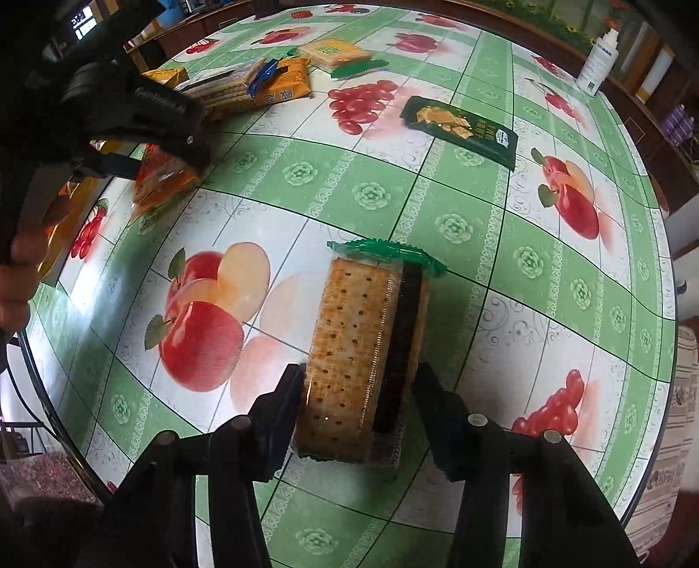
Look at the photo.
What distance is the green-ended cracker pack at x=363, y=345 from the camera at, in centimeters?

roughly 10.5 cm

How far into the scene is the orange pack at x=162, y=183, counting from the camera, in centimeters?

roughly 13.8 cm

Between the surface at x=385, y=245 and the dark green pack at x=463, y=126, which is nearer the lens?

the surface at x=385, y=245

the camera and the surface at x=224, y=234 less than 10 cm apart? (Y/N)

N

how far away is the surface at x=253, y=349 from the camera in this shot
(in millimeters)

roughly 127 mm

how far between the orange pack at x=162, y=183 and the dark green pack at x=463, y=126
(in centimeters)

roughly 22.0 cm

